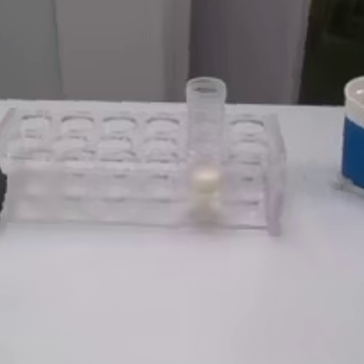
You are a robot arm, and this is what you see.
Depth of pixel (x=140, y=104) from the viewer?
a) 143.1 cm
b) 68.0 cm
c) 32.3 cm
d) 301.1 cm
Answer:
b
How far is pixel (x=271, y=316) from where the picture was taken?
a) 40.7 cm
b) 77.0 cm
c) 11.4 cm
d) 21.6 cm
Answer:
a
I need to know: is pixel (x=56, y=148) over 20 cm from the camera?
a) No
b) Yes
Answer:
b
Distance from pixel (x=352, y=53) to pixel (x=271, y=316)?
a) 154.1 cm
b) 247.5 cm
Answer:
b
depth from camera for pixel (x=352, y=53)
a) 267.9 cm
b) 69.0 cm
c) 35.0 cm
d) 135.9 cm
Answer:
a
